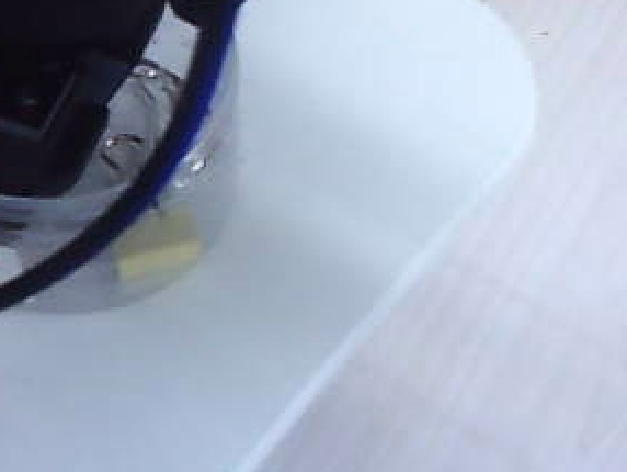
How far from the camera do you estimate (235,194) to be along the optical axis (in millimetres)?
326

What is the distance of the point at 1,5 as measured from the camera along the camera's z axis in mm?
210

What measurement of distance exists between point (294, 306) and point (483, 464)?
3.88 inches

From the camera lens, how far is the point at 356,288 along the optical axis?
0.315 metres

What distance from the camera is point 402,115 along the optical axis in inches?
13.67

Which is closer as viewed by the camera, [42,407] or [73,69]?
[73,69]

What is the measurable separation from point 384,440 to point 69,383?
117 mm

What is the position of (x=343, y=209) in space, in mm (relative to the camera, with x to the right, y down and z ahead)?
(10, -9, 328)

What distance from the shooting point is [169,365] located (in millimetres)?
298

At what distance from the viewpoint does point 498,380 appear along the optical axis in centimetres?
36.7

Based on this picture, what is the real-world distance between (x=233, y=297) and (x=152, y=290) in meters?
0.025

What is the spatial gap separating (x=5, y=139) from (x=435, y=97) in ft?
0.575

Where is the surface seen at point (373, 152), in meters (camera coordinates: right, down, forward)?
(0.021, -0.029, 0.339)

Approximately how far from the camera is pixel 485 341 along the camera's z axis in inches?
14.73

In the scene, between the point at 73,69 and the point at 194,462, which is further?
the point at 194,462

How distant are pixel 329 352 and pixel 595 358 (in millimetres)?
125

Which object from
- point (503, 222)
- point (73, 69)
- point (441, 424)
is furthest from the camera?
point (503, 222)

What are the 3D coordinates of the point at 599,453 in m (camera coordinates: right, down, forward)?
(0.104, 0.079, 0.358)

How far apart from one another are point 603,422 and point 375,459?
0.287ft

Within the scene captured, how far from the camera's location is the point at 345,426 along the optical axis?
0.354 m

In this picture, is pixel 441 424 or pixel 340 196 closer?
pixel 340 196

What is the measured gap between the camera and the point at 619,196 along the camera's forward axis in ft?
1.344

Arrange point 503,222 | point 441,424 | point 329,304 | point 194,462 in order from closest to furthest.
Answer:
point 194,462 < point 329,304 < point 441,424 < point 503,222
